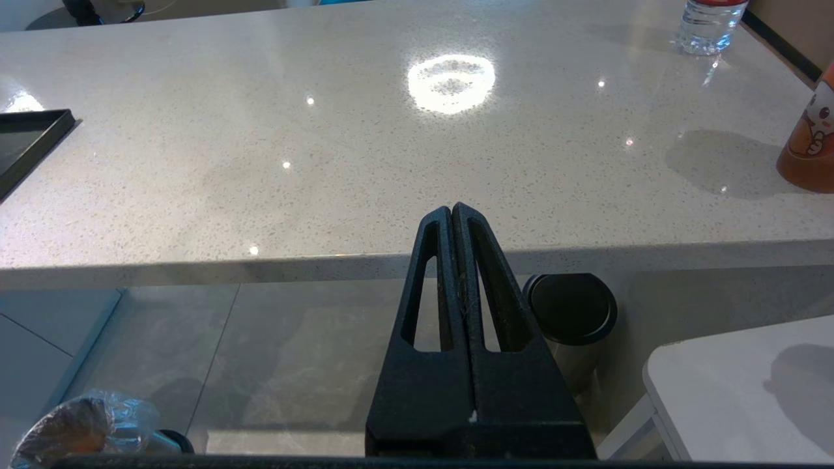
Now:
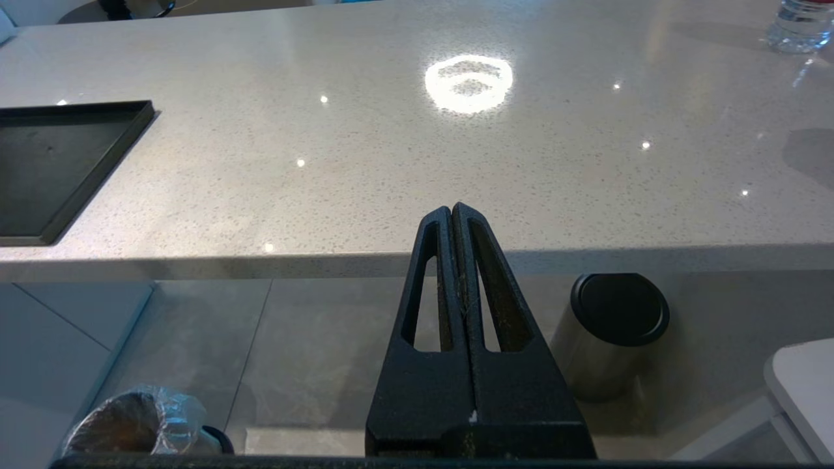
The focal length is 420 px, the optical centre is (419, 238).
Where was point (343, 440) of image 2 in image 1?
[302, 441]
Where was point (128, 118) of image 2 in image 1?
[43, 127]
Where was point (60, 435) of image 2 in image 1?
[18, 442]
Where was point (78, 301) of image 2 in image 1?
[37, 308]
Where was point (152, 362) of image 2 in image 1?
[117, 367]
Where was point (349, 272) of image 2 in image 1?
[235, 278]
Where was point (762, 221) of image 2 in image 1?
[633, 222]
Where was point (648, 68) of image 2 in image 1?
[559, 69]
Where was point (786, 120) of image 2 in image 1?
[679, 121]
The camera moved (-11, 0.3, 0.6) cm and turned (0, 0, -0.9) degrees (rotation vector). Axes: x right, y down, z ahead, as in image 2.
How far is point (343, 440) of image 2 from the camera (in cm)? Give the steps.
In image 1: (302, 441)
Lens distortion: small
With the camera's turn undone = (302, 441) rotated by (0, 0, 0.9) degrees = (299, 439)
Disparity in x = 299 - 343 = -44 px
Pixels from centre = 299 - 419 = -120 px
Depth = (focal length * move right - pixels from centre * move ahead) / disparity = (420 * (-11) - (-120) * 0.6) / (-44) = (-4620 - (-72)) / (-44) = -4548 / (-44) = 103.4 cm
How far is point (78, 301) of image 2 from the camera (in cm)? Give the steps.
In image 1: (37, 308)
Lens distortion: small
With the camera's turn undone = (37, 308) rotated by (0, 0, 0.9) degrees = (36, 302)
Disparity in x = 36 - 78 = -42 px
Pixels from centre = 36 - 419 = -383 px
Depth = (focal length * move right - pixels from centre * move ahead) / disparity = (420 * (-11) - (-383) * 0.6) / (-42) = (-4620 - (-229.8)) / (-42) = -4390.2 / (-42) = 104.5 cm
